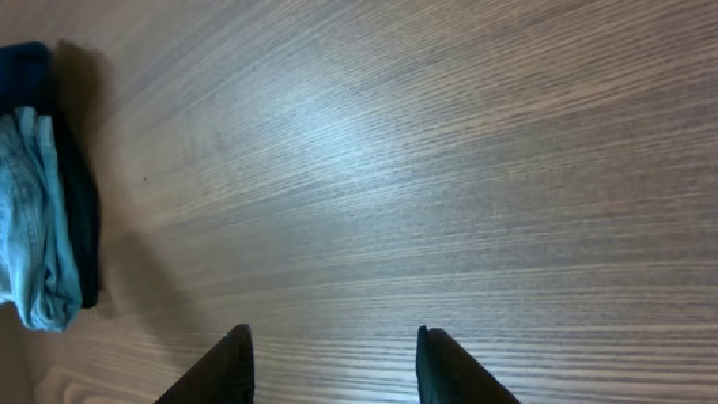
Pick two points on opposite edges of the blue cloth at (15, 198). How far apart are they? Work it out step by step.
Real span: about 25.8 cm
Opposite edges: (1, 117), (38, 328)
Apparent span = sqrt((38 - 1)^2 + (328 - 117)^2) = 214 px
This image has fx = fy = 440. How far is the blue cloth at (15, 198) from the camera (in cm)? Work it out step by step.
Distance from the camera = focal length * real span / apparent span = 440 * 25.8 / 214 = 53.0 cm
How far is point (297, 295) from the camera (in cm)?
36.8
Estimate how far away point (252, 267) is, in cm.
39.5
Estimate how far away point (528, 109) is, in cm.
24.7
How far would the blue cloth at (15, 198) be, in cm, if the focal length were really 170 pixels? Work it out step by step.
Distance from the camera = focal length * real span / apparent span = 170 * 25.8 / 214 = 20.5 cm
